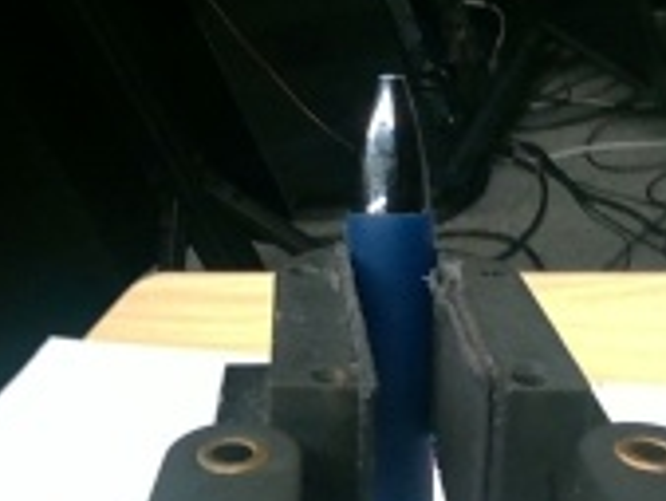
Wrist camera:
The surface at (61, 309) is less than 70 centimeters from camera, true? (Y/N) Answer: N.
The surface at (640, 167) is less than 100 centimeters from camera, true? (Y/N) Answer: N.
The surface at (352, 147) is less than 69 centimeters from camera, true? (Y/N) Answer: N.
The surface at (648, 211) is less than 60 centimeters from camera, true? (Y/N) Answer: N.
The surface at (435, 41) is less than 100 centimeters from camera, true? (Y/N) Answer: N.
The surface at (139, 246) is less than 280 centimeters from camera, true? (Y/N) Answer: Y.
